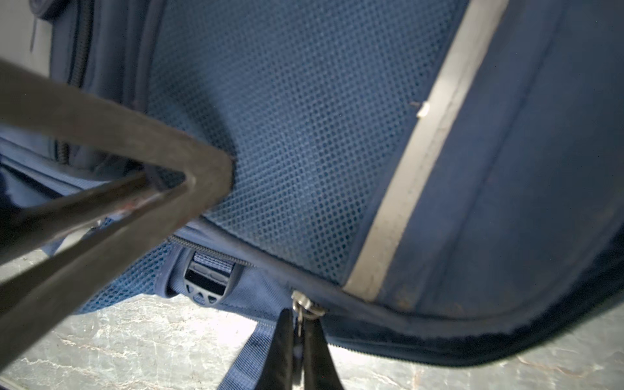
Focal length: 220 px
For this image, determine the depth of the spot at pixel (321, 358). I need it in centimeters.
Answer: Close to 6.5cm.
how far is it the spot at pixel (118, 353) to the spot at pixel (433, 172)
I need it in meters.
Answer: ~0.290m
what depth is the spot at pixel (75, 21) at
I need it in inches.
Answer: 3.6in.
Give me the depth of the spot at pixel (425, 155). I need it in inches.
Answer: I'd say 2.5in.
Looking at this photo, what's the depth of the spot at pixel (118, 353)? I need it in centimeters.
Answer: I'd estimate 20.4cm.
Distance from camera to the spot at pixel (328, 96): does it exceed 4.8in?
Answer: Nope
